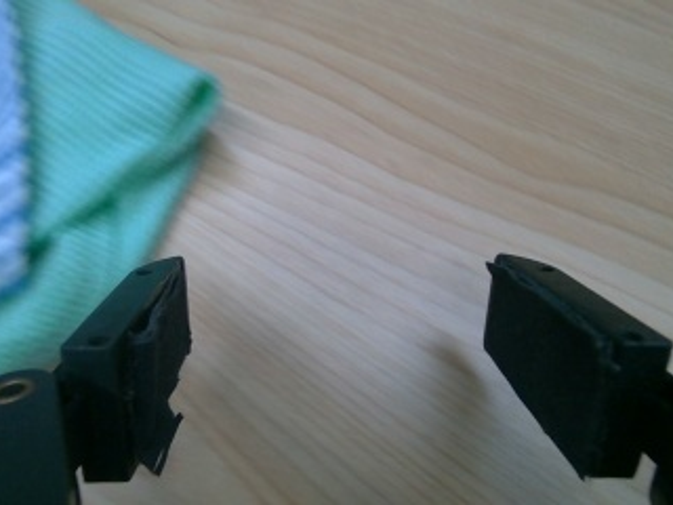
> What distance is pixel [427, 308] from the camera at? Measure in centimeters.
12.3 centimeters
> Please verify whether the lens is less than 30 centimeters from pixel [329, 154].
yes
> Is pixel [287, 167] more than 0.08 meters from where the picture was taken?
yes
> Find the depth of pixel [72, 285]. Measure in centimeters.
11.0 centimeters
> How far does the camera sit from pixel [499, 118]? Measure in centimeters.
15.6 centimeters
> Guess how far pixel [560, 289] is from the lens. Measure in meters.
0.079 meters
